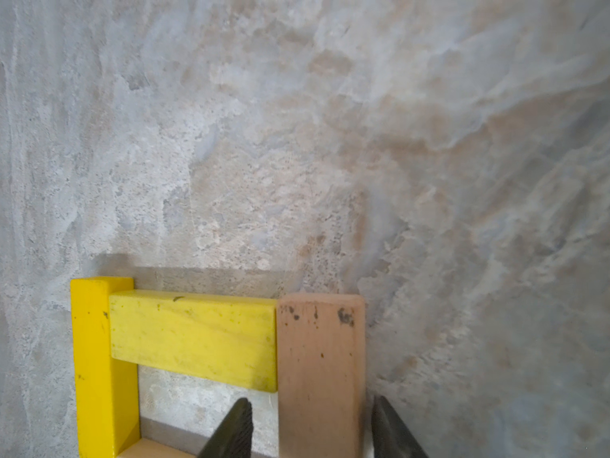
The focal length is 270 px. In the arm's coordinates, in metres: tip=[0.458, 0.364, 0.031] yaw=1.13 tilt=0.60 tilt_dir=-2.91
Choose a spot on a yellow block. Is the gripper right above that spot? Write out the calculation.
Yellow block: at (104, 376)
Spot straight below the gripper: (309, 408)
Error right in the picture ≈ -0.107 m
Error up in the picture ≈ -0.007 m (measured in the arm's xy plane; from this camera angle, the point appears above the landing spot)
Picture right, in the arm's axes = (cos(yaw), sin(yaw)) = (cos(1.13), sin(1.13)) = (0.427, 0.904)
Picture up, in the arm's axes = (-sin(yaw), cos(yaw)) = (-0.904, 0.427)
Move = error right × picture right + error up × picture up = -0.107 × (0.427, 0.904) + (-0.007) × (-0.904, 0.427) = (-0.039, -0.100) m
Target = tip + move = (0.458, 0.364) + (-0.039, -0.100) = (0.419, 0.264) m
Distance to move = √((-0.039)² + (-0.100)²) = 0.107 m
Lined up (within 0.02 m)? 0.107 ≥ 0.02, so no
